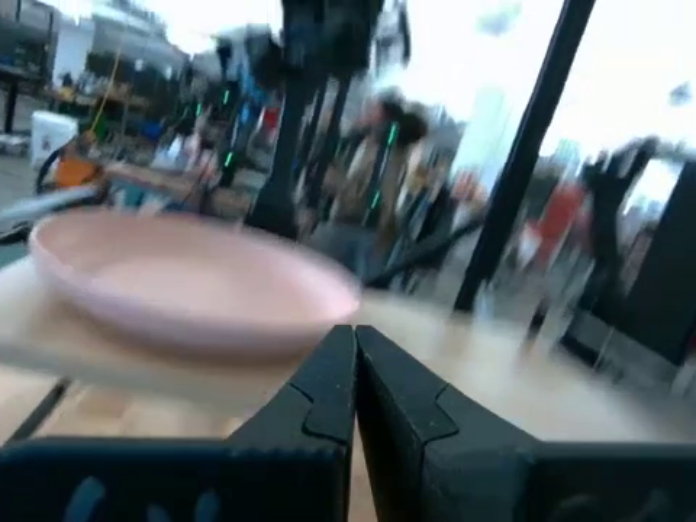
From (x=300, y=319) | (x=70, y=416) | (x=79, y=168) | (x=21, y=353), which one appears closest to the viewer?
(x=21, y=353)

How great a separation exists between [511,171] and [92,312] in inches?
26.63

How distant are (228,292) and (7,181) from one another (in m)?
4.876

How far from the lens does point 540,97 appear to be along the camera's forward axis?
2.381ft

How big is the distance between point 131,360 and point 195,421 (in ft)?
0.763

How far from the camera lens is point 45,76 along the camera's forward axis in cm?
467.5

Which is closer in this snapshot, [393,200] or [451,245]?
[451,245]

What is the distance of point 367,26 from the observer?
420 mm

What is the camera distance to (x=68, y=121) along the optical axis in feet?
15.209

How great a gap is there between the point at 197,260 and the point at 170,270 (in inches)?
1.09

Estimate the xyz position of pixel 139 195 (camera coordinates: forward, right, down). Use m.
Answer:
(1.688, -0.772, -0.244)

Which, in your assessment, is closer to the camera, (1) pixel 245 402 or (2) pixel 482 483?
(2) pixel 482 483

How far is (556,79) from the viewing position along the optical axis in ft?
2.350

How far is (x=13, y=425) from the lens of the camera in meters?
0.336

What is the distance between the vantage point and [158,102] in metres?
4.795

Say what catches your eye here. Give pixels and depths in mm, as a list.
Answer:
- pink plate [183, 290]: 297 mm

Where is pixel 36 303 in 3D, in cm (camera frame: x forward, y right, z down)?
(22.4, -15.6, 2.1)

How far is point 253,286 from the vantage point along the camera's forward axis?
0.336 meters
